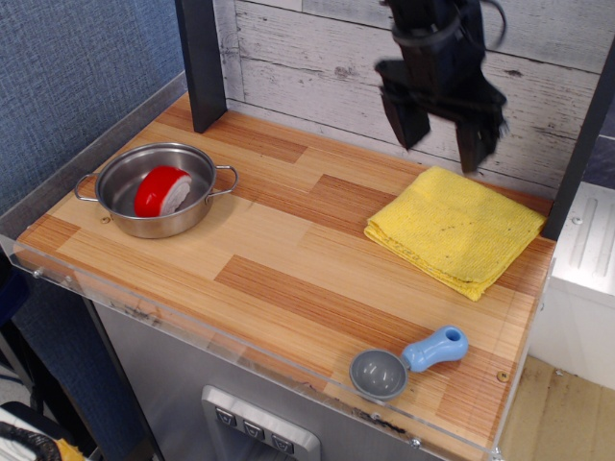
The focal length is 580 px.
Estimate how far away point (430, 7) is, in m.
0.325
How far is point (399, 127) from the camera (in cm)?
42.8
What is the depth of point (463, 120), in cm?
37.8
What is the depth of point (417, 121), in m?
0.435
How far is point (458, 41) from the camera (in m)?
0.356
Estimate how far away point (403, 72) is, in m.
0.396
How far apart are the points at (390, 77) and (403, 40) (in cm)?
5.7
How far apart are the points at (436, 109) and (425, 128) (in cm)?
5.1
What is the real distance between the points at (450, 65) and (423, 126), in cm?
8.5
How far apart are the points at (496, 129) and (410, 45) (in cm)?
7.7
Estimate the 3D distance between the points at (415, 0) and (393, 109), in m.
0.098
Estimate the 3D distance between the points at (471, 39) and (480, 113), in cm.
4.6
